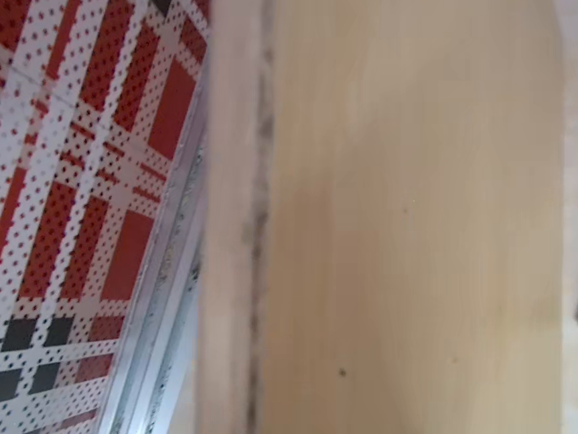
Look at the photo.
range to the surface at (57, 129): 287 mm
range to the surface at (45, 236): 295 mm
the surface at (107, 14) distance to camera: 306 mm
the surface at (88, 296) depth value: 343 mm
the surface at (47, 385) camera range: 323 mm
distance the surface at (47, 385) to the surface at (107, 14): 230 mm
